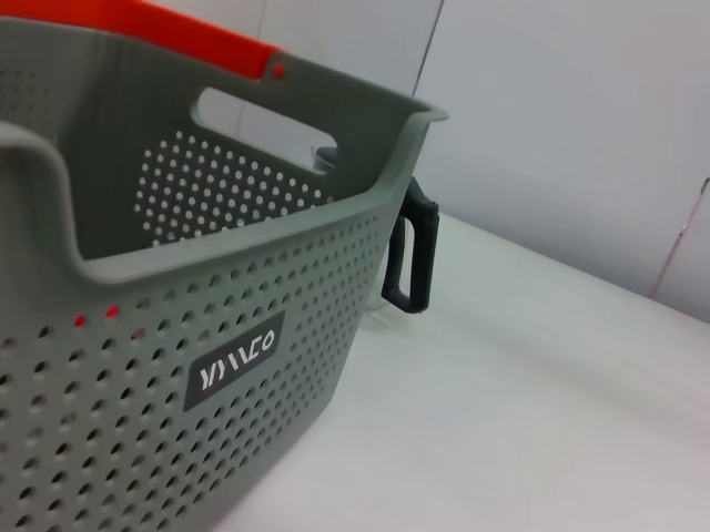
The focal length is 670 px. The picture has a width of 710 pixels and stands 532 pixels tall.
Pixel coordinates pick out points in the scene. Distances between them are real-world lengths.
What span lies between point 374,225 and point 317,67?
13.4cm

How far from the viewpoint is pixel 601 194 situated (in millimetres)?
887

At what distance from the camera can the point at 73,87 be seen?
0.44 meters

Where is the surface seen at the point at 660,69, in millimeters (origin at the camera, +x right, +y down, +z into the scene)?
(377, -243, 823)

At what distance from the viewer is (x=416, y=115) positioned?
32.7cm

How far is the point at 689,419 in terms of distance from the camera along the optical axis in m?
0.57

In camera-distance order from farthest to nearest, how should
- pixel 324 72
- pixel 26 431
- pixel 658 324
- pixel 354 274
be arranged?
1. pixel 658 324
2. pixel 324 72
3. pixel 354 274
4. pixel 26 431

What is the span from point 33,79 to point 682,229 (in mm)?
754

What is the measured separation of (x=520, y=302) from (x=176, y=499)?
0.53m

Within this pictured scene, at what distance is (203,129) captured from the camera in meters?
0.46

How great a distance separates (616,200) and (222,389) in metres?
0.76

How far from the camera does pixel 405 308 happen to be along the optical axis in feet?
1.83

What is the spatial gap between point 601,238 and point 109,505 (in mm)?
807

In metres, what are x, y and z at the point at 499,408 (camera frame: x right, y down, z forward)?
(0.110, 0.100, 0.493)

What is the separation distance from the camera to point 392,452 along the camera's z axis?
1.319ft

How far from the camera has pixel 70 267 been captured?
0.16m

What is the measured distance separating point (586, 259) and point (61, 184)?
86.5 centimetres

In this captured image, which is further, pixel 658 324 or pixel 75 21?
pixel 658 324

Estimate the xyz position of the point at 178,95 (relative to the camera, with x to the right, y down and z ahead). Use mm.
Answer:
(-113, -117, 454)

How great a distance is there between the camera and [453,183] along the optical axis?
974 millimetres

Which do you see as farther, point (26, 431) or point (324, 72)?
point (324, 72)

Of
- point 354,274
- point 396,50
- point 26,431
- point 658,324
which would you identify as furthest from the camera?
point 396,50

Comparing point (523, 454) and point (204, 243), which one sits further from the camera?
point (523, 454)
